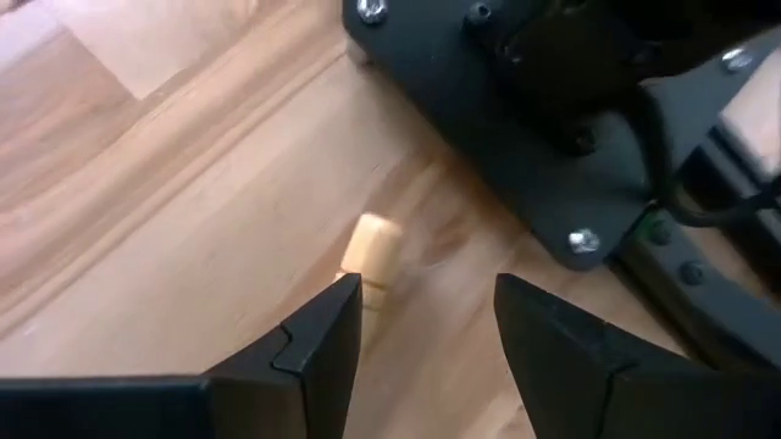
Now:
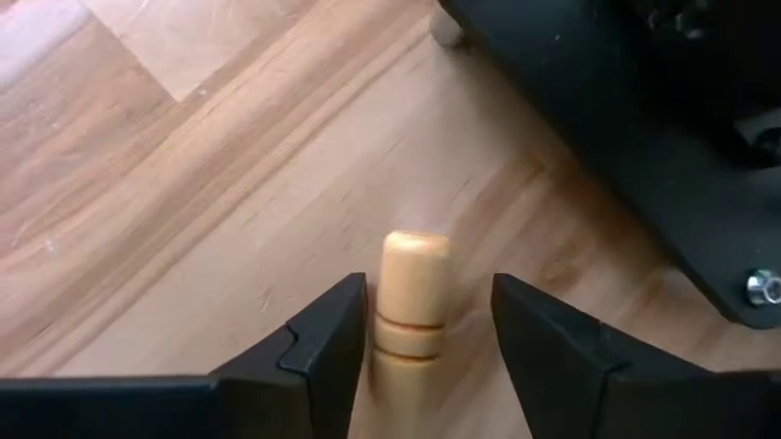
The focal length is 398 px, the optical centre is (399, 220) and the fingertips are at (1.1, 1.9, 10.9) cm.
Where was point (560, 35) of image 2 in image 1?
[435, 56]
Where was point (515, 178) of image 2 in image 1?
[414, 165]
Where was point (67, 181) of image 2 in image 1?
[41, 161]
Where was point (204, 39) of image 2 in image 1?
[161, 51]
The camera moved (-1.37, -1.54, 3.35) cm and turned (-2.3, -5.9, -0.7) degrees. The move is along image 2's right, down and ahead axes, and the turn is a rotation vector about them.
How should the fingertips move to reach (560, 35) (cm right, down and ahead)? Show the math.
Same point in image 1: (435, 56)
Lens distortion: small
With the camera's turn undone = (435, 56) rotated by (2.3, 5.9, 0.7) degrees = (480, 35)
Disparity in x = 480 - 560 = -80 px
Pixels from centre = 480 - 399 = 81 px
Depth = (focal length * move right - pixels from centre * move ahead) / disparity = (398 * (-1.37) - 81 * 3.35) / (-80) = (-545.26 - 271.35) / (-80) = -816.61 / (-80) = 10.2 cm
Right of the camera = (x - centre x) * depth / focal length = (560 - 399) * 10.2 / 398 = 4.1 cm
Down from the camera = (y - centre y) * depth / focal length = (35 - 220) * 10.2 / 398 = -4.7 cm
From the fingertips = (right, down, depth) - fingertips = (4.1, -4.7, 10.2) - (1.1, 1.9, 10.9) = (3.0, -6.6, -0.7) cm
Between the fingers? no
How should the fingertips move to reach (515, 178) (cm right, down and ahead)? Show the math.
Same point in image 1: (414, 165)
Lens distortion: small
With the camera's turn undone = (414, 165) rotated by (2.3, 5.9, 0.7) degrees = (456, 148)
Disparity in x = 456 - 515 = -59 px
Pixels from centre = 456 - 399 = 57 px
Depth = (focal length * move right - pixels from centre * move ahead) / disparity = (398 * (-1.37) - 57 * 3.35) / (-59) = (-545.26 - 190.95) / (-59) = -736.21 / (-59) = 12.5 cm
Right of the camera = (x - centre x) * depth / focal length = (515 - 399) * 12.5 / 398 = 3.6 cm
Down from the camera = (y - centre y) * depth / focal length = (178 - 220) * 12.5 / 398 = -1.3 cm
From the fingertips = (right, down, depth) - fingertips = (3.6, -1.3, 12.5) - (1.1, 1.9, 10.9) = (2.5, -3.2, 1.6) cm
Between the fingers? no
